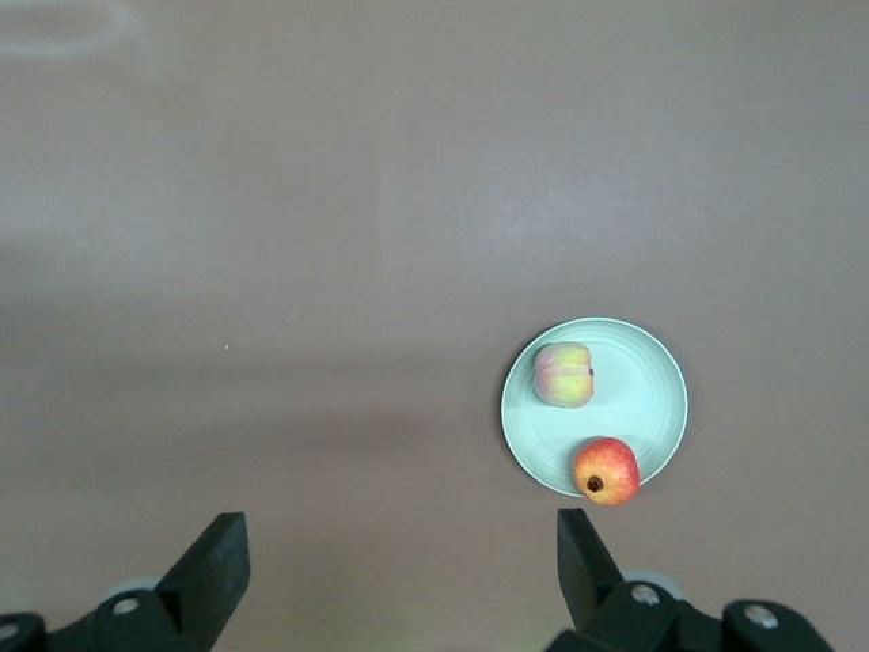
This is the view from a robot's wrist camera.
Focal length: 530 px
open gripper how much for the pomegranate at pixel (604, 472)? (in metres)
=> 0.074 m
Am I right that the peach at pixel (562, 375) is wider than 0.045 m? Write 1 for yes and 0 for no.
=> 1
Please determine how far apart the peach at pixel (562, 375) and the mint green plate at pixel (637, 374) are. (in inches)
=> 4.9 in
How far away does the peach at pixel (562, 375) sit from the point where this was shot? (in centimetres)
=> 58.0 cm
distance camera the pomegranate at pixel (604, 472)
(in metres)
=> 0.605 m
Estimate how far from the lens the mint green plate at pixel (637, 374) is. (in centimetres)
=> 64.4 cm
